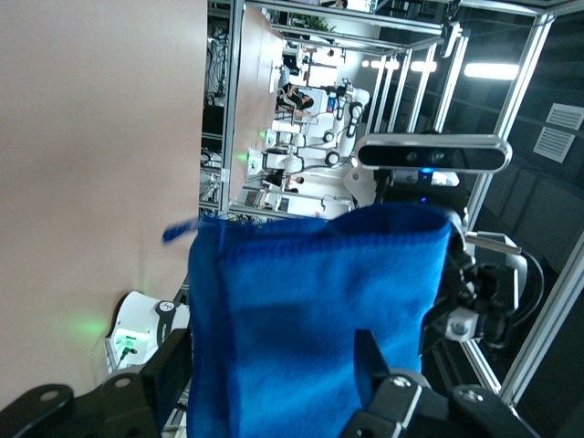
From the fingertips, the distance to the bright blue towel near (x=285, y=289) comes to 4 centimetres.
